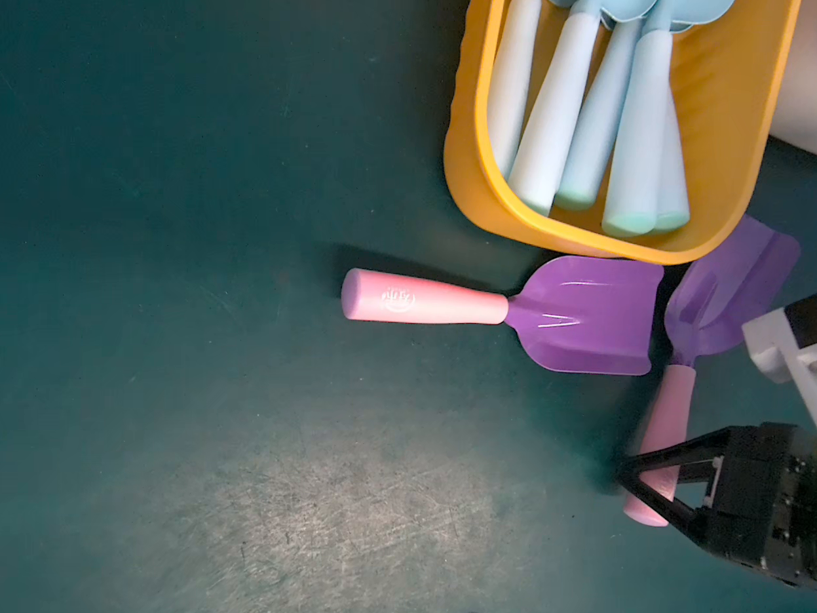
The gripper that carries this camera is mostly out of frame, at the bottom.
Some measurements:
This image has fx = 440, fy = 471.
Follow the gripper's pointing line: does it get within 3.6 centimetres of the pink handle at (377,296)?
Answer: yes
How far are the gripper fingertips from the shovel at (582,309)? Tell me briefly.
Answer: The shovel at (582,309) lies roughly 0.255 metres from the fingertips.
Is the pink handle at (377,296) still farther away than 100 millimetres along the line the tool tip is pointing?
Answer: yes
